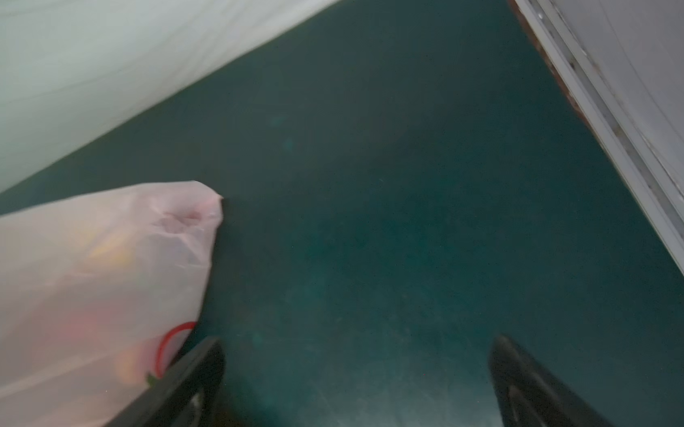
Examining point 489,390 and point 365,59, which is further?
point 365,59

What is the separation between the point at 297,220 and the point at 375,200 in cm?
9.6

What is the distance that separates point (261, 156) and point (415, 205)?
0.688 ft

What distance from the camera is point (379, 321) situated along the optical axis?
10.64 inches

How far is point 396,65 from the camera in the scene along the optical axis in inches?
12.51

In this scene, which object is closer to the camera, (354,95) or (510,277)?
(510,277)

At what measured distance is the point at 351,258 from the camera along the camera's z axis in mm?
292

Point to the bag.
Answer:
[60, 276]

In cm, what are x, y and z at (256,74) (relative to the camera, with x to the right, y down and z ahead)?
(-12.4, -19.3, 39.6)

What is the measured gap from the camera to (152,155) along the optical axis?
17.44 inches

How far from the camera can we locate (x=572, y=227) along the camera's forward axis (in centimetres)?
22.8

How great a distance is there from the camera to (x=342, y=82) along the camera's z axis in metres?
0.340

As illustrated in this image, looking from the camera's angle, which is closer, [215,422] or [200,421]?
[200,421]

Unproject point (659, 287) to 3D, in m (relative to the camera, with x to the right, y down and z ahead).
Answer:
(0.243, 0.053, 0.202)

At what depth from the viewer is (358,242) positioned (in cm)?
29.3

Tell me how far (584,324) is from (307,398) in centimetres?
25.2

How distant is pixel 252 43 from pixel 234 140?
0.155 meters

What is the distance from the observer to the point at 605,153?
23.0cm
